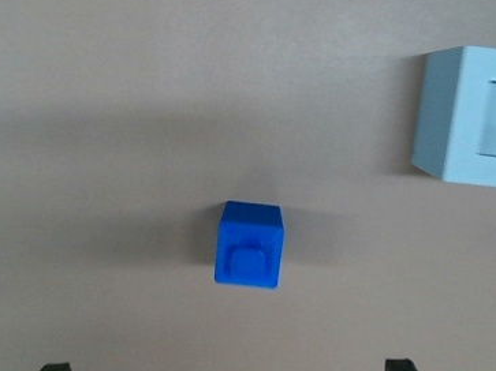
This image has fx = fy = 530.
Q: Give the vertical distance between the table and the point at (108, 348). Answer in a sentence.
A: Measured up from the table, the point at (108, 348) is at 0.0in.
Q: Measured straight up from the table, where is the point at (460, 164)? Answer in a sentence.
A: Measured up from the table, the point at (460, 164) is at 3.1in.
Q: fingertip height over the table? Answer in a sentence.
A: To bring its tips level with the table, the hand must descend 11.3in.
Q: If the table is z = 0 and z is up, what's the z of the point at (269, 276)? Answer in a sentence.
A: Relative to the table, the height of the point at (269, 276) is 3.0in.
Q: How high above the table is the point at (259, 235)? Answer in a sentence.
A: Relative to the table, the height of the point at (259, 235) is 2.8in.
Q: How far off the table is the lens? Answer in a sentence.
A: The lens's height over the table is 16.9in.
